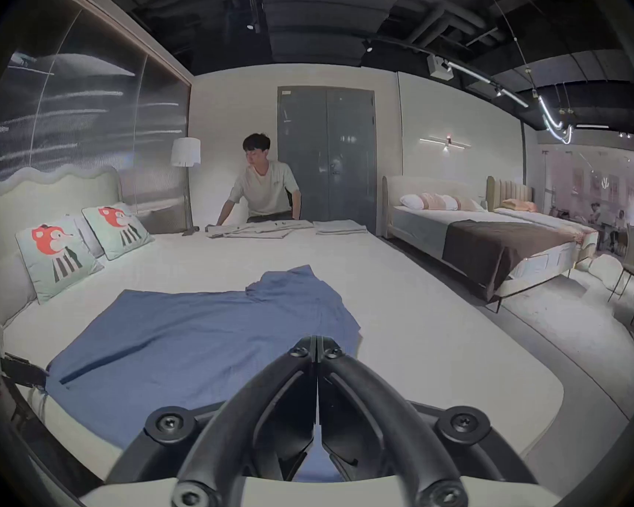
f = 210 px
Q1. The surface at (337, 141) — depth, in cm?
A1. 273.2cm from the camera.

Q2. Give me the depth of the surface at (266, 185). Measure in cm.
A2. 160.0cm or so.

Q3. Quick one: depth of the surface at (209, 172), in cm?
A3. Depth: 263.8cm.

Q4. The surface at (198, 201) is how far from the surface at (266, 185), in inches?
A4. approx 69.3in

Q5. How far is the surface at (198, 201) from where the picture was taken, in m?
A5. That's 2.726m.

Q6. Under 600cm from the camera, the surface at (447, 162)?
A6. Yes.

